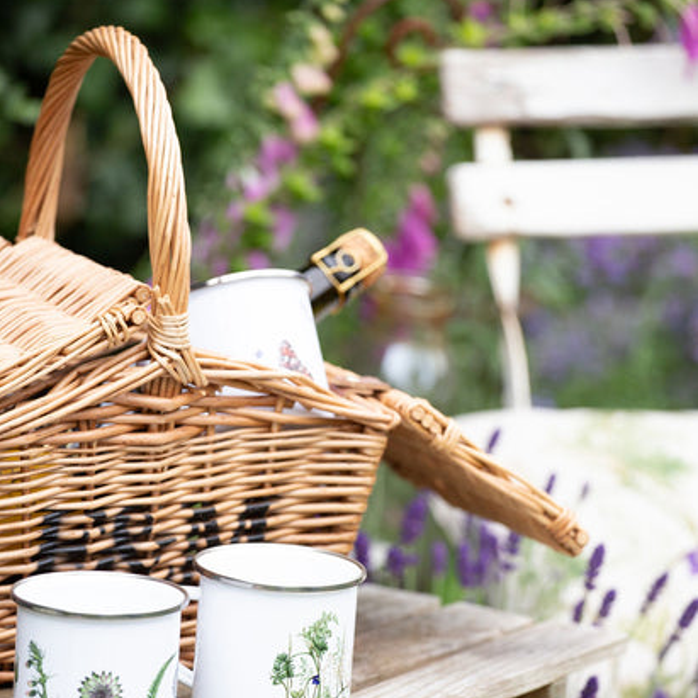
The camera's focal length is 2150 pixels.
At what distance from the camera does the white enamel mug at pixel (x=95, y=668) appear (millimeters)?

1013

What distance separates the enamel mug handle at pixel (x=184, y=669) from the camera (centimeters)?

113.5

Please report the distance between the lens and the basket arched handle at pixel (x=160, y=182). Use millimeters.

1098

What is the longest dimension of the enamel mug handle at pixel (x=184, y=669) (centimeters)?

5.2

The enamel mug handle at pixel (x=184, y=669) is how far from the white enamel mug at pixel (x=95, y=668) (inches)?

5.0

